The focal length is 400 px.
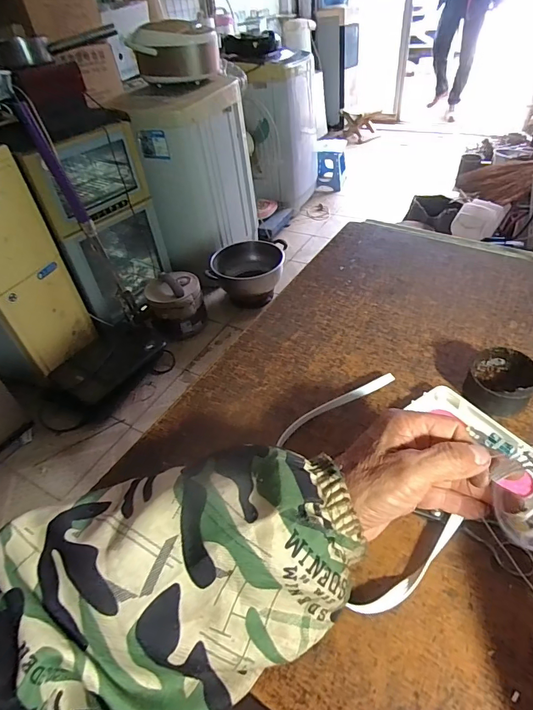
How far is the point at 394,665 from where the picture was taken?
0.886ft

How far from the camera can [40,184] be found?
45.42 inches

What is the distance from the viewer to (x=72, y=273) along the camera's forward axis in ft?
4.411

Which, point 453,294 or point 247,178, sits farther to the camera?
point 247,178

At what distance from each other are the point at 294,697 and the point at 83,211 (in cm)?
138.4

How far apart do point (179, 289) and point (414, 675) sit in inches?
54.44

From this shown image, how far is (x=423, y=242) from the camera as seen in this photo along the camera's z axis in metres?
0.610

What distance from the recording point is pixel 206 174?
154.8 centimetres

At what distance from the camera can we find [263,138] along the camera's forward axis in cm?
196.7

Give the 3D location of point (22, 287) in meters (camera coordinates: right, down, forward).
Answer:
(-0.694, -0.196, 1.153)

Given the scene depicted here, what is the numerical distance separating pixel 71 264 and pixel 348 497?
4.326ft

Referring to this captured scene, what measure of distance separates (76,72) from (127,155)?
0.269 m

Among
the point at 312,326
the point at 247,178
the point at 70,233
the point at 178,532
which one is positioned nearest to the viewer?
the point at 178,532

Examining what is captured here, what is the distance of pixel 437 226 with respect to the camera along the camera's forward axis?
6.256 feet

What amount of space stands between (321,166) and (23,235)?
2.010m

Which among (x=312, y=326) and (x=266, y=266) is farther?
(x=266, y=266)

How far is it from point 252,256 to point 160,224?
0.406 meters

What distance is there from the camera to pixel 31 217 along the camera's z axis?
44.80 inches

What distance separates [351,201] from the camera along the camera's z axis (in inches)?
100.15

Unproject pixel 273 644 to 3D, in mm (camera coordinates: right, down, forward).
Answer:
(5, 169, 248)

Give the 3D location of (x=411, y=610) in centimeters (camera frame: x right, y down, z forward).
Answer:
(10.1, 17.5, 28.9)

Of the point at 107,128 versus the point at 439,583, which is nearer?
the point at 439,583

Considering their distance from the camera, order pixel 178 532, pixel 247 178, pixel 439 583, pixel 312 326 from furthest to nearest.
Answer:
pixel 247 178 → pixel 312 326 → pixel 439 583 → pixel 178 532
